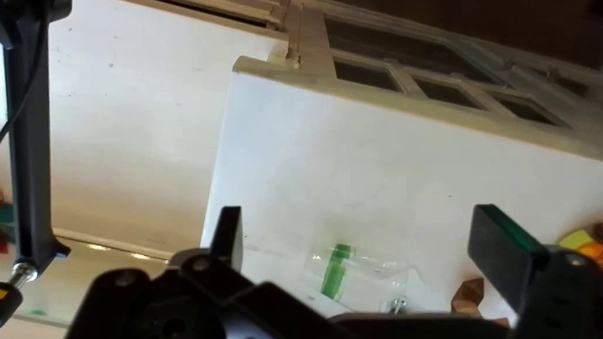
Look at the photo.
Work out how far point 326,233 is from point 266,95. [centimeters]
18.8 centimeters
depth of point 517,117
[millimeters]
629 millimeters
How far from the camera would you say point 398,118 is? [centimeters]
45.2 centimeters
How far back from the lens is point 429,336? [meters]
0.092 meters
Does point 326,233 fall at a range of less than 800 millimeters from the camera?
yes
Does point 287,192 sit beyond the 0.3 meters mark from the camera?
yes
